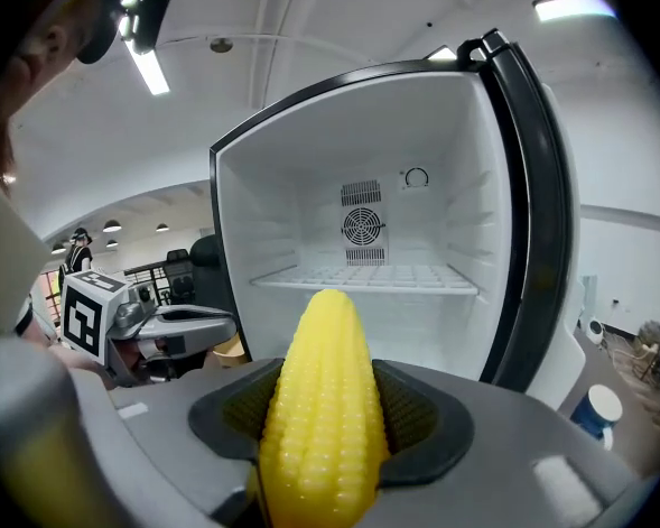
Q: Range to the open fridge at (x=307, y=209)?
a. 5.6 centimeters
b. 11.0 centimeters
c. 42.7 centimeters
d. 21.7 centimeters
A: c. 42.7 centimeters
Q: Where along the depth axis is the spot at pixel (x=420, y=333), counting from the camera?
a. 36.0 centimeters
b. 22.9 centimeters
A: a. 36.0 centimeters
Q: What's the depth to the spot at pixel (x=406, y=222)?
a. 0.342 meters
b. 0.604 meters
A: a. 0.342 meters
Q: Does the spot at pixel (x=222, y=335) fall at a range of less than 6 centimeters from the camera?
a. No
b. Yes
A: a. No
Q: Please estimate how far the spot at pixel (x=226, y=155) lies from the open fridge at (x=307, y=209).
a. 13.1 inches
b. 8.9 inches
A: b. 8.9 inches
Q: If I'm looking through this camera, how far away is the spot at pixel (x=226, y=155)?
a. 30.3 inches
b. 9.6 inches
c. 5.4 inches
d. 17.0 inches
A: b. 9.6 inches
